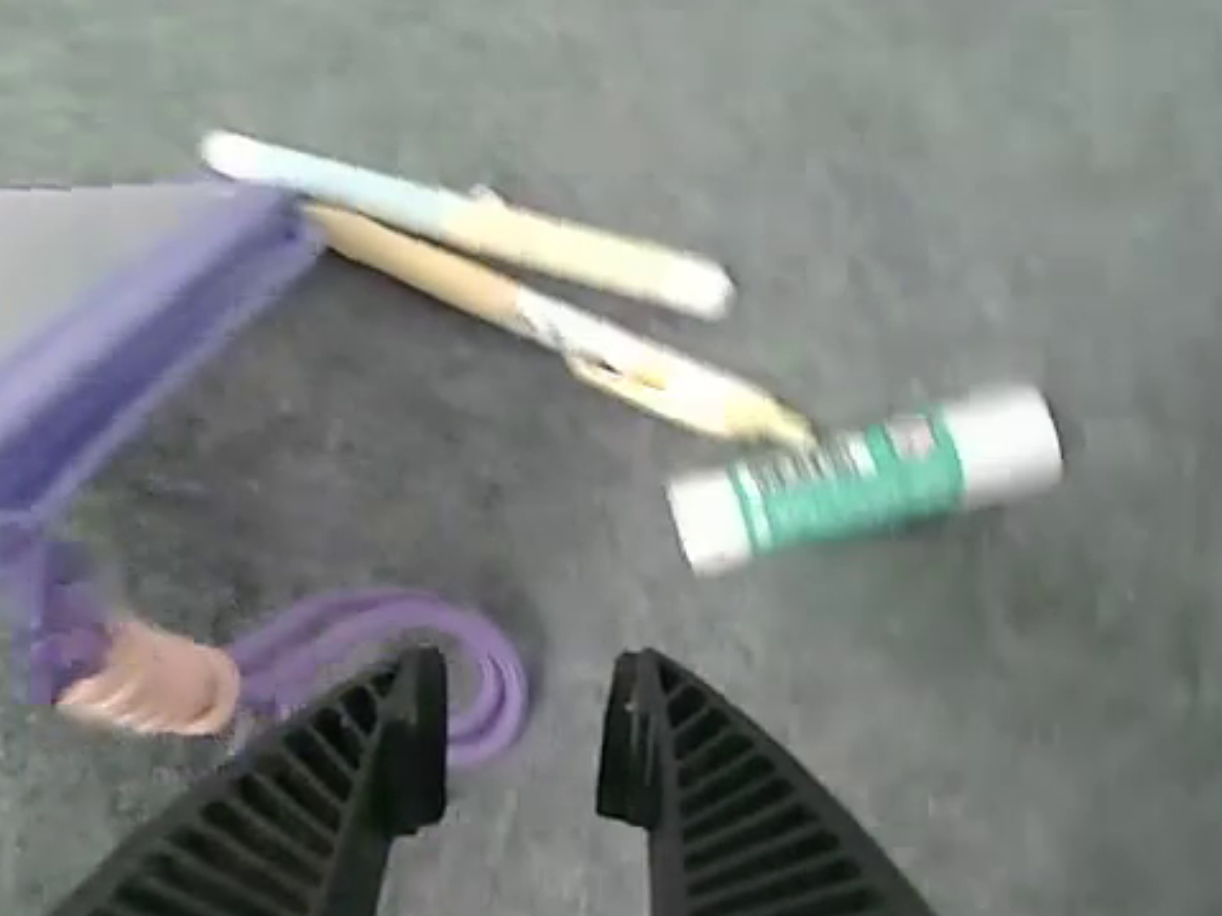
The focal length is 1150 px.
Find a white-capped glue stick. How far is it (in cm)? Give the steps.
Location: (975, 450)
Edges: (678, 536), (1056, 428)
Size in the image = √((1056 − 678)² + (536 − 428)²) = 393 px
Physical size ≈ 8.4 cm
Distance from the camera = focal length × physical size / size in the image = 1150 × 8.4 / 393 = 24.6 cm
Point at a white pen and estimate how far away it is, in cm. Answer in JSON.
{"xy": [649, 271], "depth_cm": 27.7}
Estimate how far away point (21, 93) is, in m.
0.328
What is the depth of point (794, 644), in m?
0.256
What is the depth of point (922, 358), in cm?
27.2
